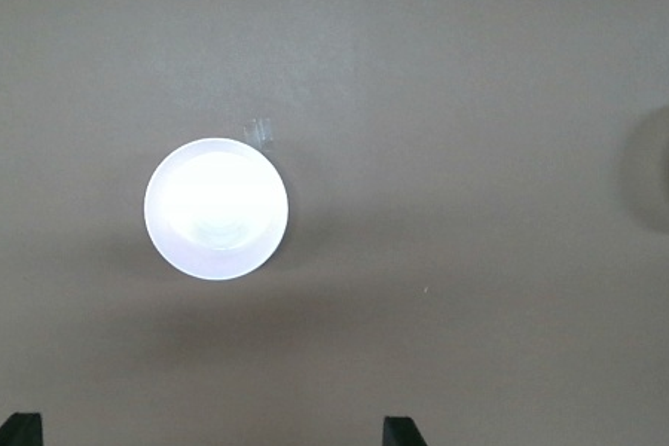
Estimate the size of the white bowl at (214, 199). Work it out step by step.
True size ≈ 12.6 cm
Edges: (144, 208), (287, 208)
Size in the image = 287 - 144 = 143 px
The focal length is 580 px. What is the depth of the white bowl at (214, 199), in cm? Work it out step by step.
Distance from the camera = focal length * true size / size in the image = 580 * 12.6 / 143 = 51.1 cm
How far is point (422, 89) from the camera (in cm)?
50.9
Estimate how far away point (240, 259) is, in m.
0.513
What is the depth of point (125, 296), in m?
0.539
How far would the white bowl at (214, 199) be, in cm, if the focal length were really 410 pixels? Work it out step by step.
Distance from the camera = focal length * true size / size in the image = 410 * 12.6 / 143 = 36.1 cm
